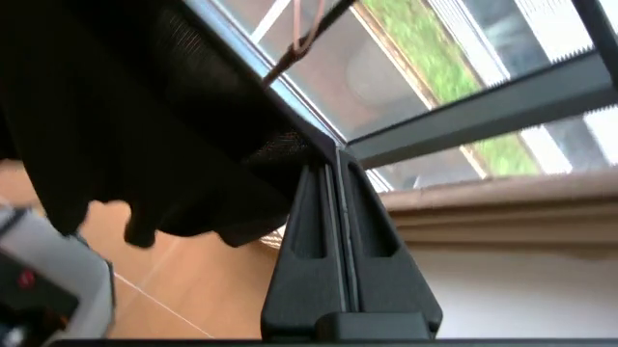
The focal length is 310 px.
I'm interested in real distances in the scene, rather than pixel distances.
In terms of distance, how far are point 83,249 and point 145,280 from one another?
0.359 metres

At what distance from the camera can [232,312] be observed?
1.289 meters

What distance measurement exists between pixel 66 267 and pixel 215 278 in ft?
1.838

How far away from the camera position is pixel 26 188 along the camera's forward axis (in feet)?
3.280

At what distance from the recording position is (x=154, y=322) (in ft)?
3.737

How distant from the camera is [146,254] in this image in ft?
3.763

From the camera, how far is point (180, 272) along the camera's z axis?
1.208 m

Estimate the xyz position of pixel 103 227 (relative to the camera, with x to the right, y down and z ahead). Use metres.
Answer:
(-0.723, 0.187, 1.099)

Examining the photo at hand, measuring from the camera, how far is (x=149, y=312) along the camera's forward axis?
1135mm

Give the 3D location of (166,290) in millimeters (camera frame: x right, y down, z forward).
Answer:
(-532, 437, 1173)

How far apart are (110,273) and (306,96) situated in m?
1.177

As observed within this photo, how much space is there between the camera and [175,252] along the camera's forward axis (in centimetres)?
120.9

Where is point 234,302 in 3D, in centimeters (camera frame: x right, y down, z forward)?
(-30.5, 53.0, 129.8)

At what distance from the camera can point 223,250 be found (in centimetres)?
130.1

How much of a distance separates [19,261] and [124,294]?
1.327 feet

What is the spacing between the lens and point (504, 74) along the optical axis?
0.986m

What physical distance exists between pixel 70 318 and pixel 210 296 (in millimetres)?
512

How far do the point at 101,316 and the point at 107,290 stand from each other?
0.225 feet
